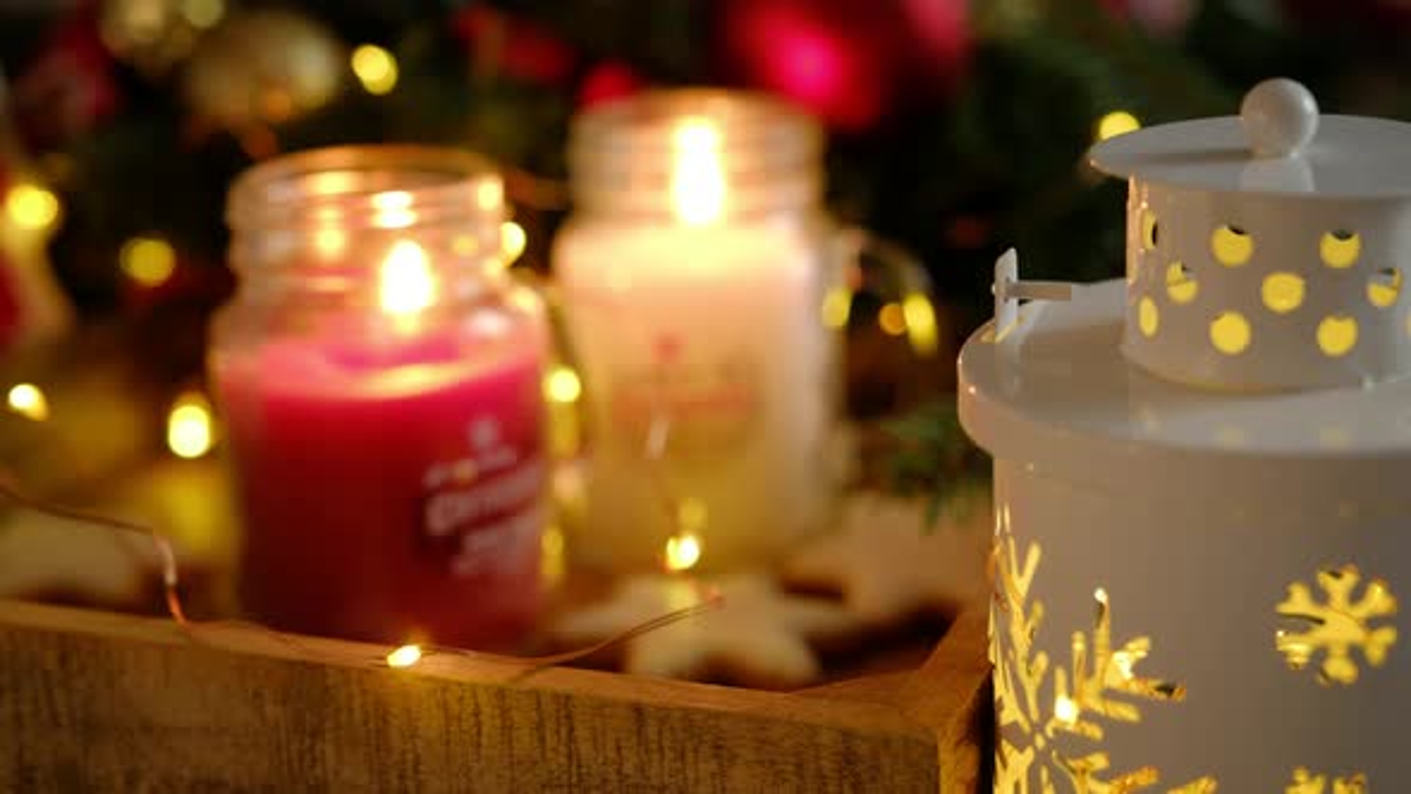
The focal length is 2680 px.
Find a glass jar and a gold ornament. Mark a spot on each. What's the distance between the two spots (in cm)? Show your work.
Glass jar: pixel (383, 400), depth ≈ 67.2 cm
Gold ornament: pixel (264, 70), depth ≈ 83.2 cm
Difference in the image plane ≈ 11.7 cm
Depth difference = 83.2 − 67.2 = 16.0 cm
Total distance = √(difference in the image plane² + depth difference²) = √(11.7² + 16.0²) = 19.8 cm
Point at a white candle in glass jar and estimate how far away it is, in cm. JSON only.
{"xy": [699, 336], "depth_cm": 73.0}
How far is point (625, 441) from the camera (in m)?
0.74
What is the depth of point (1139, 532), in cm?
53.5
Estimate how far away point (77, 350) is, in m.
0.82
